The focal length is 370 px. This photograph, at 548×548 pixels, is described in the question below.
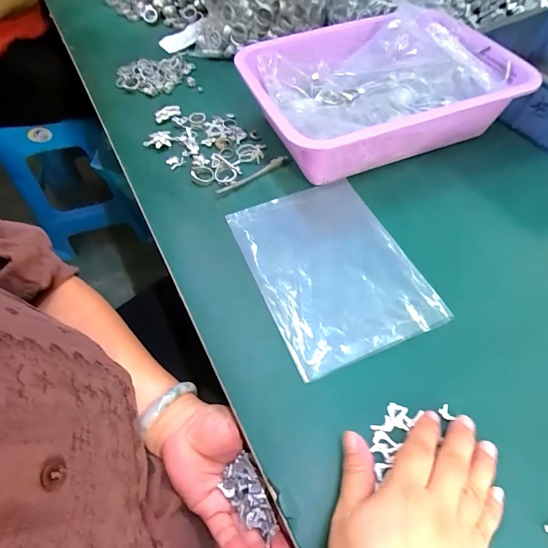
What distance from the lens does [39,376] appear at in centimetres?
19.2

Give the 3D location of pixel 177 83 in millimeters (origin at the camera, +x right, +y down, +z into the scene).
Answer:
(-145, -285, 553)

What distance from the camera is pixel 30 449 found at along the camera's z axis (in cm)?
17.1

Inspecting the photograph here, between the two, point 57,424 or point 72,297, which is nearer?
point 57,424

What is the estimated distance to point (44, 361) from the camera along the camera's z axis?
0.201 m

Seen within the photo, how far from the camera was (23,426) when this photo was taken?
17.3 centimetres

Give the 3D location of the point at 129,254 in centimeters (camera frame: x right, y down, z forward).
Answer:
(-48.2, -6.4, 123.5)

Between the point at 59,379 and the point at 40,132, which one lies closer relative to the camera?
the point at 59,379

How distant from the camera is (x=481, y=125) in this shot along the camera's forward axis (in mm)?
430

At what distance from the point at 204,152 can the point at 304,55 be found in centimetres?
18.1

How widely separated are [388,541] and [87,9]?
3.037 feet

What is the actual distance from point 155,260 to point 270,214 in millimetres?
919

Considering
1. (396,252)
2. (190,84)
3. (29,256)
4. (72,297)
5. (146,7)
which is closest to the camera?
(29,256)

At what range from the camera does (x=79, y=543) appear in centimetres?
16.6

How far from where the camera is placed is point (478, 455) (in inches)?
9.99

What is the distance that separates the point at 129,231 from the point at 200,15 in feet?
2.436

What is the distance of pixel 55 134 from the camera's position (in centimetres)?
96.4

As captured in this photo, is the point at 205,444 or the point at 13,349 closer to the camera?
the point at 13,349

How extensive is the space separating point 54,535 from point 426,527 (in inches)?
7.36

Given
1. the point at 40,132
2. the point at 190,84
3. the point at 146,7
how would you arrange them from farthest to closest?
1. the point at 40,132
2. the point at 146,7
3. the point at 190,84

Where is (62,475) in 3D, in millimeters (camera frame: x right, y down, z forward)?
(-101, 96, 176)

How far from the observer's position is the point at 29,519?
0.524 feet

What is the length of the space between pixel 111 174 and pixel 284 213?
1.463ft
